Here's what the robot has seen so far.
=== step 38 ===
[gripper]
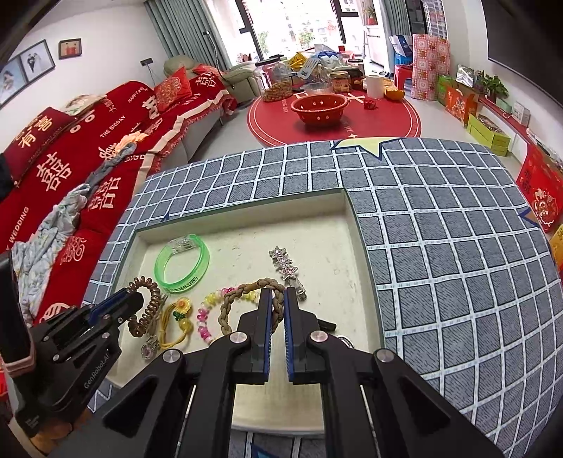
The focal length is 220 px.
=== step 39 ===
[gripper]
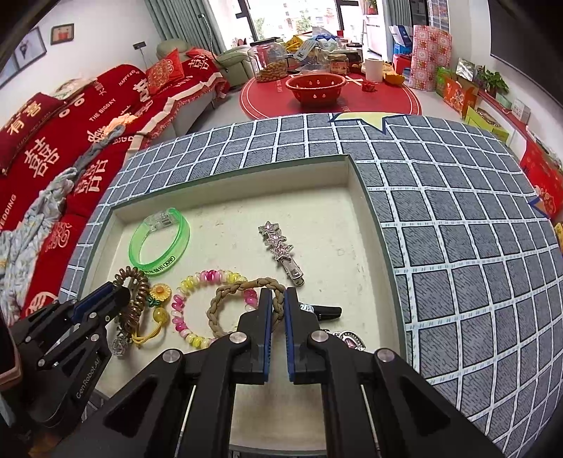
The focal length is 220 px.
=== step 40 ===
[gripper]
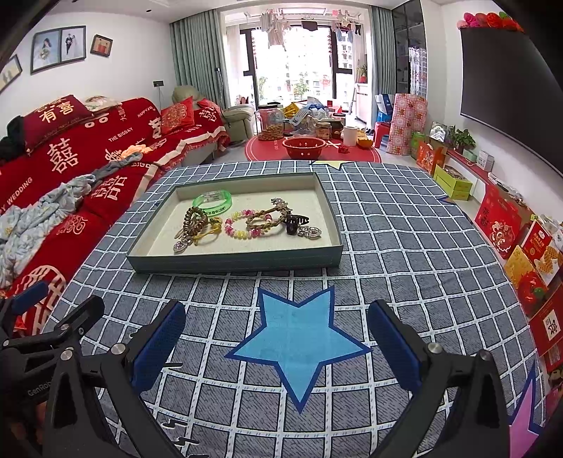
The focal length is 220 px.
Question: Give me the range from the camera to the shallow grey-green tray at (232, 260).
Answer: 0.250 m from the camera.

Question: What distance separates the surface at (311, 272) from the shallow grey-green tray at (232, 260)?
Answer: They're about 0.096 m apart.

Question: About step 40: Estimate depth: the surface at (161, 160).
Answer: 1.180 m.

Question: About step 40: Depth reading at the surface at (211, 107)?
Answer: Close to 1.950 m.

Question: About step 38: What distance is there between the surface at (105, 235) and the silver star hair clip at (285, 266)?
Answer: I get 0.874 m.

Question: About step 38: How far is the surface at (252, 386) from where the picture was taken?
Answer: About 0.150 m from the camera.

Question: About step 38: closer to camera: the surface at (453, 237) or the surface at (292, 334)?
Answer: The surface at (292, 334) is closest.

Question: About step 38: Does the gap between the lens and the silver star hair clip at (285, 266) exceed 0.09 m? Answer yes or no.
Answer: Yes

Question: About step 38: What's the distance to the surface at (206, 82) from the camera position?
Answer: About 1.515 m.

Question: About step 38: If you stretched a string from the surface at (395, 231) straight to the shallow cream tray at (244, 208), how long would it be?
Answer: About 0.165 m, straight-line.

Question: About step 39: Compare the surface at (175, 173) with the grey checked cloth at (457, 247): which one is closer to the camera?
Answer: The grey checked cloth at (457, 247) is the nearer one.

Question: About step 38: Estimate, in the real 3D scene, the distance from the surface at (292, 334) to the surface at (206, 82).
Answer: Looks like 2.160 m.

